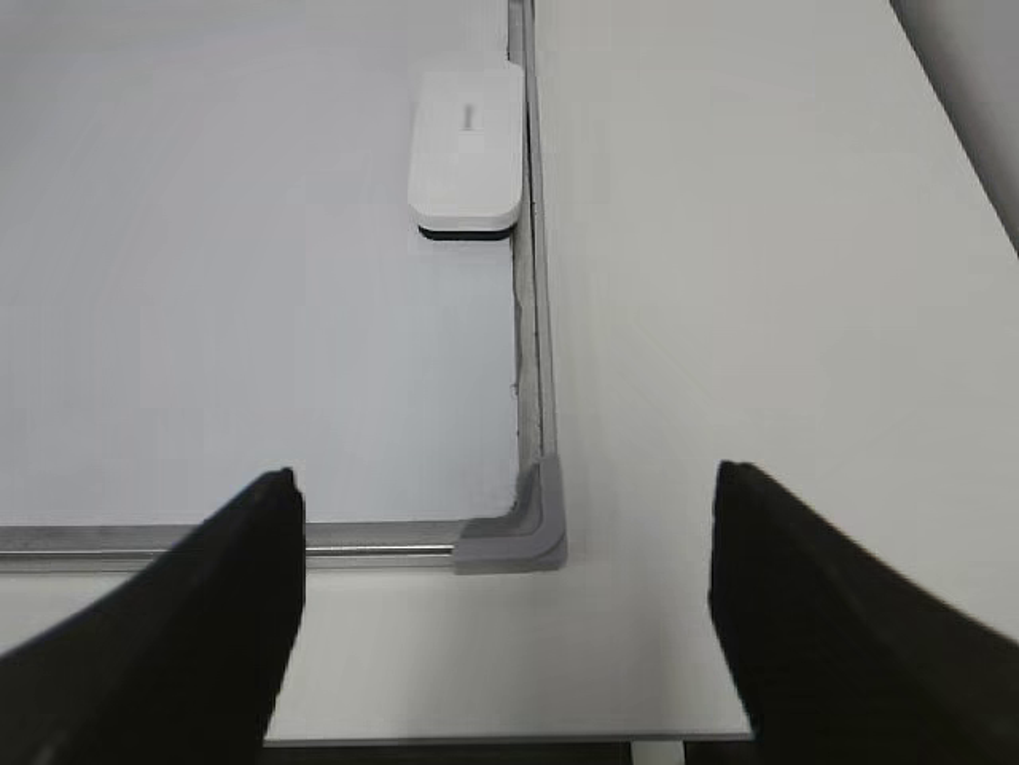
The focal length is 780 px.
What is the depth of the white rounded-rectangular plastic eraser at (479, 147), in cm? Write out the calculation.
True size ≈ 6.6 cm
Edge pixels: (411, 145), (522, 149)
Size in the image = √((522 − 411)² + (149 − 145)²) = 111 px
Distance = focal length × true size ÷ size in the image = 780 × 6.6 ÷ 111 = 46.4 cm
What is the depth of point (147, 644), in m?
0.07
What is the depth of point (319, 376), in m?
0.39
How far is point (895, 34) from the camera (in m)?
0.55
